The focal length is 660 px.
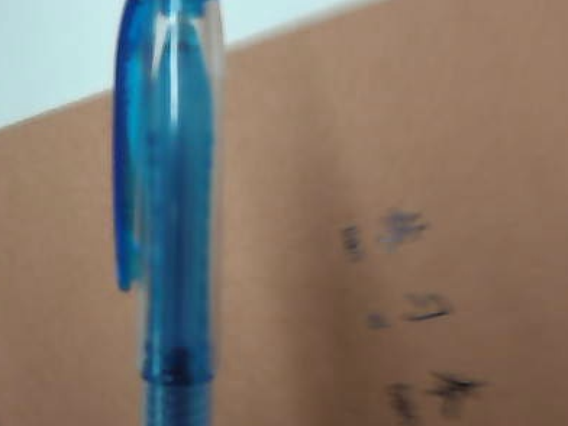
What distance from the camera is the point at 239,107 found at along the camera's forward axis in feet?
0.669

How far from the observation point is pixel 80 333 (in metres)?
0.195

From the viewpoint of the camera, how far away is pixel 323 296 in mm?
185

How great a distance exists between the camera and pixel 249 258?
191mm

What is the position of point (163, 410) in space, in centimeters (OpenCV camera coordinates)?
(-1.8, 3.0, 9.8)

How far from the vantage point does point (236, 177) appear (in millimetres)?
198

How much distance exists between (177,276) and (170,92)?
0.028 metres

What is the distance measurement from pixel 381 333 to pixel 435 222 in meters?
0.034

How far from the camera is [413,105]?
19.4 centimetres

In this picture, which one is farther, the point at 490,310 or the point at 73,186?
the point at 73,186

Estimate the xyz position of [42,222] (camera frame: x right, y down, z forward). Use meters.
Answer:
(-0.077, 0.003, 0.206)

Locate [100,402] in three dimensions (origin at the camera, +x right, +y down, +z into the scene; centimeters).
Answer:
(-5.4, 5.6, 18.9)

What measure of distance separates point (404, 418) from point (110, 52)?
0.148 m

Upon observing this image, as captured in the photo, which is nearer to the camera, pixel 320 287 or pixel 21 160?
pixel 320 287

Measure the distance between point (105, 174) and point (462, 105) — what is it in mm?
109

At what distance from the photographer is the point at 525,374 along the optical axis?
0.563ft

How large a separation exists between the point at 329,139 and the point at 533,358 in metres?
0.080

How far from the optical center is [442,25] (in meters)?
0.199

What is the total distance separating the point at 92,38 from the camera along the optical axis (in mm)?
223

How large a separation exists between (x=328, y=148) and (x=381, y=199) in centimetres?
2.2

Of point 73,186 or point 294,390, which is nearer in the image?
point 294,390
